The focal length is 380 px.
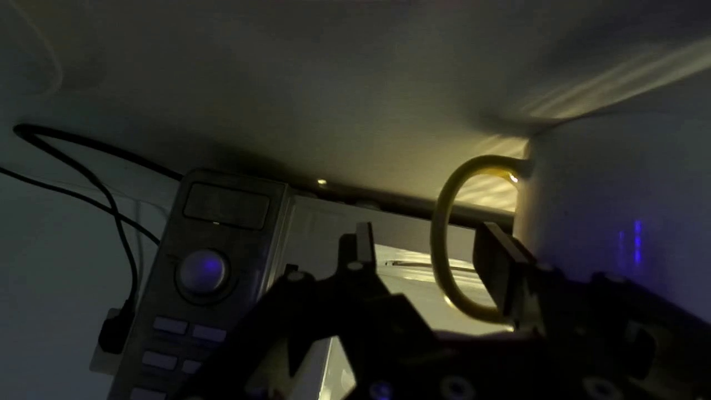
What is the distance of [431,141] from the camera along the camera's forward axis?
203 millimetres

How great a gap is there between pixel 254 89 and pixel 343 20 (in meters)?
0.073

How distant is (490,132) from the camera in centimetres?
18.2

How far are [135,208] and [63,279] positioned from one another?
14.5 cm

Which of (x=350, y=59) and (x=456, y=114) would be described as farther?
(x=456, y=114)

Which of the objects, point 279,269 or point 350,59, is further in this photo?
point 279,269

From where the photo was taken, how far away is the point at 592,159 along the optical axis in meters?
0.147

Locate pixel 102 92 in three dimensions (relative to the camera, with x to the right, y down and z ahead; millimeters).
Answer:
(-146, -63, 225)

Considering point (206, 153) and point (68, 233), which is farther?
point (68, 233)

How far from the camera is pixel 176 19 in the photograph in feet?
0.481

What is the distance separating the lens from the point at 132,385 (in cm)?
24.2

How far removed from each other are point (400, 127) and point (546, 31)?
0.087 metres

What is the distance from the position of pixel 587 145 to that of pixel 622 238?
38 mm

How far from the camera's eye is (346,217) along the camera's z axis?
0.304 meters

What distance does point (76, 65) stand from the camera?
0.200 metres

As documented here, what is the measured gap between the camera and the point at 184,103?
0.218m

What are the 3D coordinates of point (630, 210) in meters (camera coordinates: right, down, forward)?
(0.099, 0.004, 0.135)
